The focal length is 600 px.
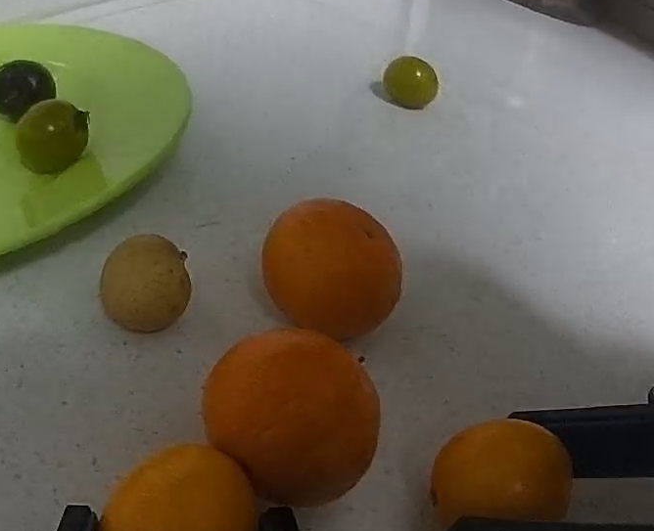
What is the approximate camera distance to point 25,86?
0.225m

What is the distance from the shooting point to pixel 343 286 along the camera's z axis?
15.7 centimetres

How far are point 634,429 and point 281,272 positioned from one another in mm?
100

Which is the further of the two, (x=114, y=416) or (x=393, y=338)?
(x=393, y=338)

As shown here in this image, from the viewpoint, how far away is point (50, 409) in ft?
0.458

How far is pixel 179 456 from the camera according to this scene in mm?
108

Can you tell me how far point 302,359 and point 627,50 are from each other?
666mm

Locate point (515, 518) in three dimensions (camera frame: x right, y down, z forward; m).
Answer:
(0.044, 0.053, 0.120)

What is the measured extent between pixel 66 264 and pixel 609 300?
0.204 meters

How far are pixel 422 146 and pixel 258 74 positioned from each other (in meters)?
0.097

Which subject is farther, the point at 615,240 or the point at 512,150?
the point at 512,150

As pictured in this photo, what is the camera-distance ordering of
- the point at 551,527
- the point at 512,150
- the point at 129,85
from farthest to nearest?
the point at 512,150 → the point at 129,85 → the point at 551,527

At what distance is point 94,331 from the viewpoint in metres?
0.162

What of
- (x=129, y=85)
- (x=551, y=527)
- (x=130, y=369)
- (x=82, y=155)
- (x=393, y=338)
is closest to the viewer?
(x=551, y=527)

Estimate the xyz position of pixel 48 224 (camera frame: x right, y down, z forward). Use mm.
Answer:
(-82, -14, 166)

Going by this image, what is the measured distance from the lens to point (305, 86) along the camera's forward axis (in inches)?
12.33

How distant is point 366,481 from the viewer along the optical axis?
0.470 feet

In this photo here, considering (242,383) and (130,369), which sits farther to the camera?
(130,369)

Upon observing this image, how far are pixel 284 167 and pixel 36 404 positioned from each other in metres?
0.142

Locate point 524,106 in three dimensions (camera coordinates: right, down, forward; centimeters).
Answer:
(12.8, -10.3, 36.2)

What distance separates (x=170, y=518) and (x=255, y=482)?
0.023 metres

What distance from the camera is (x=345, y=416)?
0.393 ft

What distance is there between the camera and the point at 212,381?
12.2 centimetres
